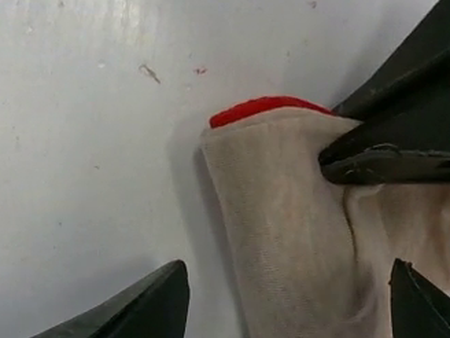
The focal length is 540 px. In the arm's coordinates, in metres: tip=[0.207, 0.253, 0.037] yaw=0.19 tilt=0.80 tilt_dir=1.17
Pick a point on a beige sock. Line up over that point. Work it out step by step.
Beige sock: pixel (317, 245)
Spot straight below the gripper: (279, 271)
Gap right in the picture ≈ 0.010 m
Gap up in the picture ≈ 0.006 m
Picture right, in the arm's axes = (cos(yaw), sin(yaw)) = (cos(0.19), sin(0.19)) = (0.982, 0.189)
Picture up, in the arm's axes = (-sin(yaw), cos(yaw)) = (-0.189, 0.982)
Move = gap right · picture right + gap up · picture up = 0.010 · (0.982, 0.189) + 0.006 · (-0.189, 0.982) = (0.009, 0.008) m
Target = tip + move = (0.207, 0.253) + (0.009, 0.008) = (0.216, 0.261) m
Length of the move = √(0.009² + 0.008²) = 0.012 m
Lined up before the move (within 0.02 m)? 0.012 < 0.02, so yes
